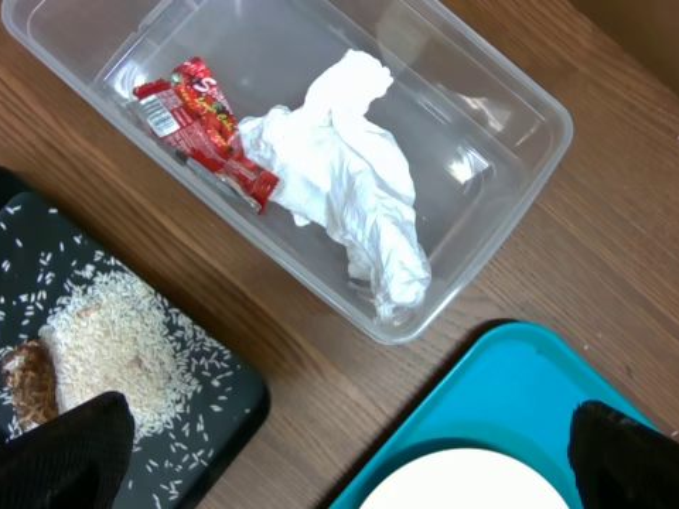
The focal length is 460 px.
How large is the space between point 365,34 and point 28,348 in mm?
359

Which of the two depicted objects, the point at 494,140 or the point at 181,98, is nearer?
the point at 181,98

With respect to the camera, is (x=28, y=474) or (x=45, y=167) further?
(x=45, y=167)

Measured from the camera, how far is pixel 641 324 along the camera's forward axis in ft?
1.250

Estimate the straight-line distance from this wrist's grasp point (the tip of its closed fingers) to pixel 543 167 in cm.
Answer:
23.9

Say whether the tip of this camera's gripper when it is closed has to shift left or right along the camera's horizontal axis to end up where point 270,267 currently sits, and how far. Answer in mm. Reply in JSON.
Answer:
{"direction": "left", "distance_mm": 57}

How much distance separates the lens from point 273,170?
342 mm

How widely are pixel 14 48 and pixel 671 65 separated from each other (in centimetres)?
55.4

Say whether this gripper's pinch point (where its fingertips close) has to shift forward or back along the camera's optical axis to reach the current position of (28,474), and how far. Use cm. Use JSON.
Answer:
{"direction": "back", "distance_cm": 2.8}

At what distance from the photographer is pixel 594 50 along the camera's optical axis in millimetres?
405

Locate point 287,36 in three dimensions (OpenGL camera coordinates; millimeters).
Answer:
(-43, 184, -388)

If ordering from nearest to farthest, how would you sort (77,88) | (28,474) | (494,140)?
1. (28,474)
2. (77,88)
3. (494,140)

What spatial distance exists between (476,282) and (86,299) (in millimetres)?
307

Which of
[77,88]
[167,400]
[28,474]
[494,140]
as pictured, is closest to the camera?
[28,474]

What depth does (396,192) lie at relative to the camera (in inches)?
12.53

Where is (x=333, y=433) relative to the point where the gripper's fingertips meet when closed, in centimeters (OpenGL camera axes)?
(-0.7, -10.6, -26.3)

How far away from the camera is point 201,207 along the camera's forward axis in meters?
0.371

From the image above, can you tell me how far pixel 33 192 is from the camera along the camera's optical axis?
1.186ft

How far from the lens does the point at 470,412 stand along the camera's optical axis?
364 mm

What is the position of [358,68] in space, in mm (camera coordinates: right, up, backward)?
(15, 145, -358)

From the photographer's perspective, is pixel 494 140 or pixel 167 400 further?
pixel 494 140

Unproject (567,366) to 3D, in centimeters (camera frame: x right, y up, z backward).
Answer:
(18.7, -9.2, -36.7)

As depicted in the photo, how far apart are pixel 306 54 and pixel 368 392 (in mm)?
283

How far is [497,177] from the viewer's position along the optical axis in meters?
0.383

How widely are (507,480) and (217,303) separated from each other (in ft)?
0.879

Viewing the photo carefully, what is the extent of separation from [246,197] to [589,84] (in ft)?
1.042

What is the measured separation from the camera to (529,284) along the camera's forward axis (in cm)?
37.9
